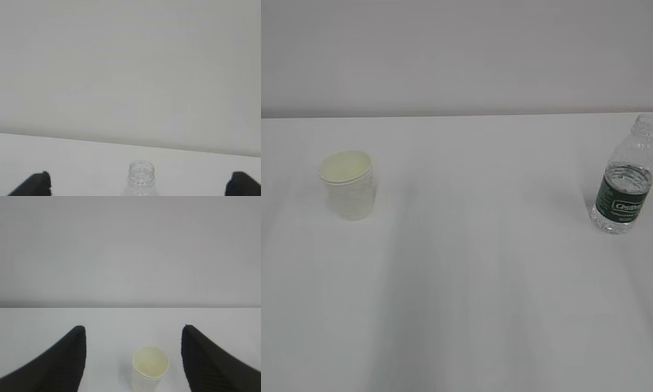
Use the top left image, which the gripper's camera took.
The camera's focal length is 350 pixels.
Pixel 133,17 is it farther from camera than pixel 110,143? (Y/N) N
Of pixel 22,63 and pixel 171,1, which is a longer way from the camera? It would be pixel 22,63.
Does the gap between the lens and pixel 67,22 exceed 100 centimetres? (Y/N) N
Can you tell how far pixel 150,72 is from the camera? The depth is 67.2 centimetres.
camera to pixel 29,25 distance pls 67.0 centimetres from the camera.
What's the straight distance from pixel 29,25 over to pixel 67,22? Close to 7.4 centimetres.
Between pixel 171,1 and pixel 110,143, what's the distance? It comes to 32.9 centimetres.
